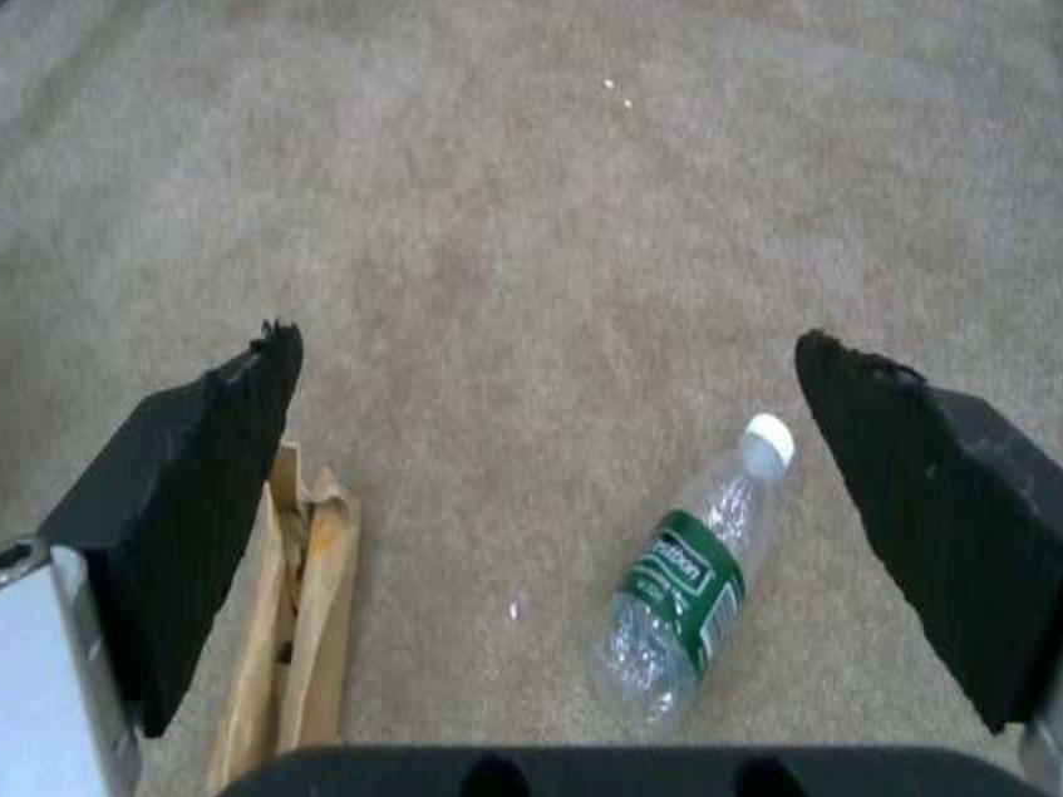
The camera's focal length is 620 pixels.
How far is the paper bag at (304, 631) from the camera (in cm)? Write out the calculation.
Physical size ≈ 5.8 cm
Opposite edges: (249, 619), (347, 641)
Size in pixels = √((347 − 249)² + (641 − 619)²) = 100 px
Depth = focal length × physical size ÷ size in pixels = 620 × 5.8 ÷ 100 = 36.0 cm
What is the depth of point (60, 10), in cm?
70.0
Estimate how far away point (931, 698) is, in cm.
37.1
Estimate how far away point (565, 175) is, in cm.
56.7
